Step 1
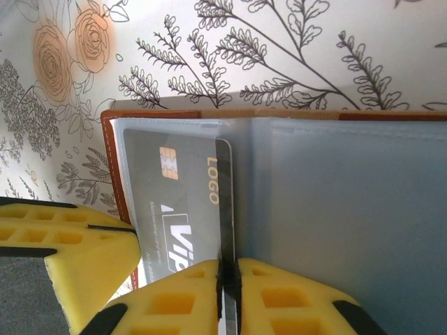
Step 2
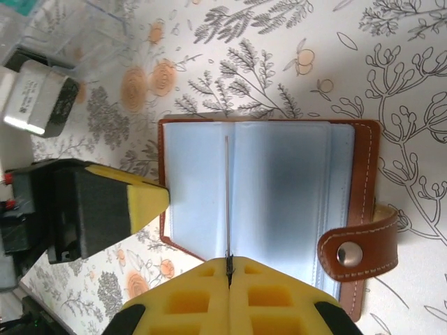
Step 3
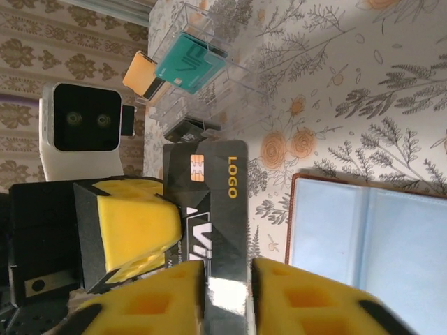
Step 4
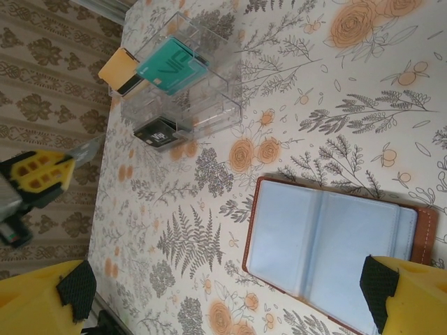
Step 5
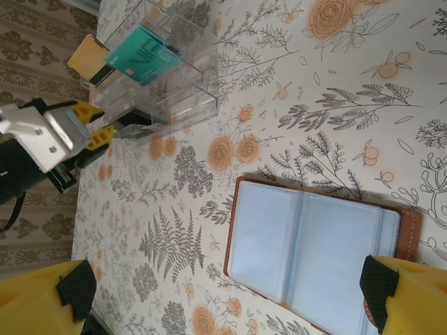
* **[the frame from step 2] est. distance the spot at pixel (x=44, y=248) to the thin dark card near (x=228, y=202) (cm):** 12.6
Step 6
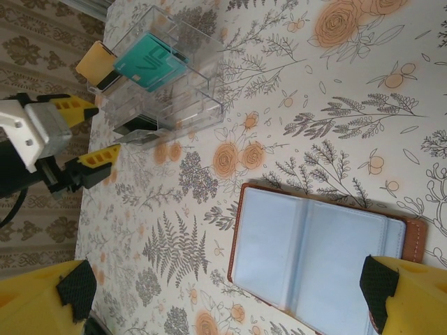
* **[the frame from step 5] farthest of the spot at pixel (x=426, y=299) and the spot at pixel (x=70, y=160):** spot at pixel (x=70, y=160)
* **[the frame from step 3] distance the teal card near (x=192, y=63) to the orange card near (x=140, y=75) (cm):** 11.2
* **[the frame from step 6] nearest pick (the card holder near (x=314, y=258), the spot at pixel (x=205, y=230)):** card holder near (x=314, y=258)
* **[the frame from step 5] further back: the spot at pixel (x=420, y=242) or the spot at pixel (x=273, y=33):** spot at pixel (x=273, y=33)
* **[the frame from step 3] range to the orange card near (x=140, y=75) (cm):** 37.9
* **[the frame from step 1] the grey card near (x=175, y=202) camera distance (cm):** 10.1
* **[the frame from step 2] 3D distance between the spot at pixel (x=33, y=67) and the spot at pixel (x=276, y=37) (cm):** 14.6
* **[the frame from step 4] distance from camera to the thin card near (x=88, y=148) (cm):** 35.6
